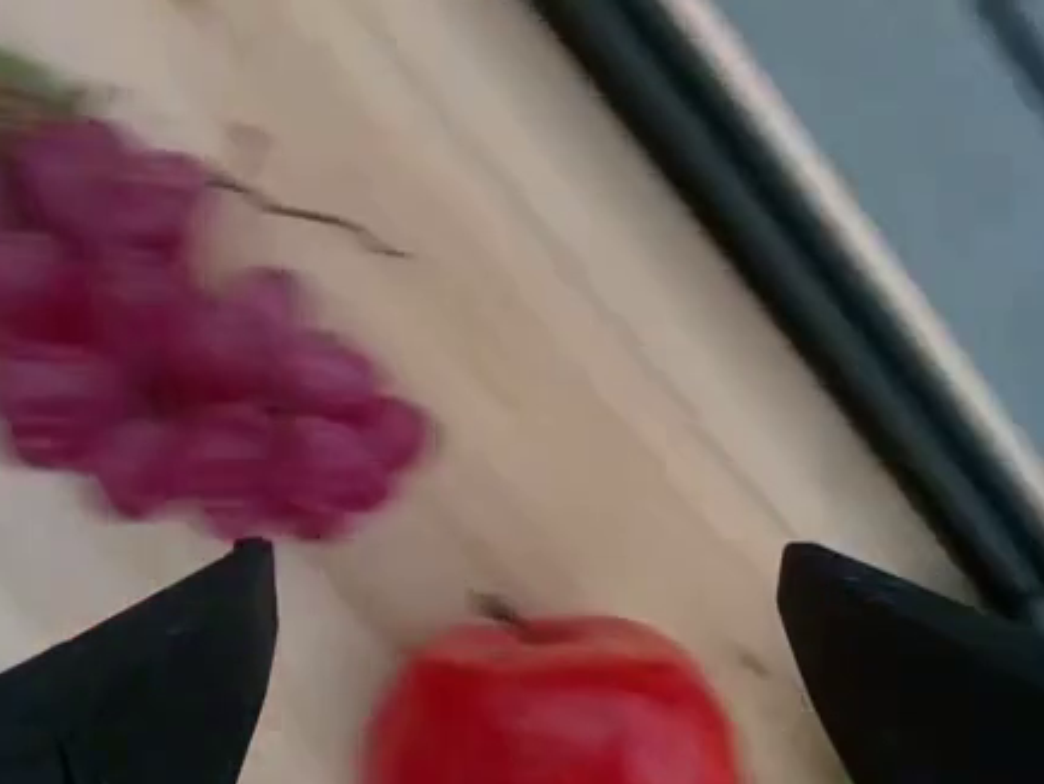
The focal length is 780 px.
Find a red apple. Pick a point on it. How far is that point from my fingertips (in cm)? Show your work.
Where the fingertips would meet: at (544, 570), depth ≈ 10.9 cm
Red apple: at (552, 739), depth ≈ 14.1 cm
Forward = object depth - fingertip depth = 14.1 - 10.9 = 3.2 cm
Right of the fingertips ≈ 0.5 cm
Down from the fingertips ≈ 3.6 cm
Distance = √(forward² + right² + down²) = √(3.2² + 0.5² + 3.6²) = 4.8 cm
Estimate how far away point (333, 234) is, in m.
0.192
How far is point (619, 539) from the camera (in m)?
0.207
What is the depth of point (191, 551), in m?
0.186
